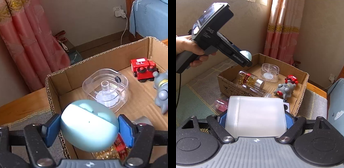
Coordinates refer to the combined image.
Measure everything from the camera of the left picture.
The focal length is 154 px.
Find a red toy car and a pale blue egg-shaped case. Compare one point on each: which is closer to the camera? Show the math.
Red toy car: at (143, 70), depth ≈ 29.4 cm
Pale blue egg-shaped case: at (88, 124), depth ≈ 13.2 cm
Compare the depths: 13.2 < 29.4
Answer: pale blue egg-shaped case
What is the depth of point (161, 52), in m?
0.31
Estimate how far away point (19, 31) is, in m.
0.51
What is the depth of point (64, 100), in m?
0.31
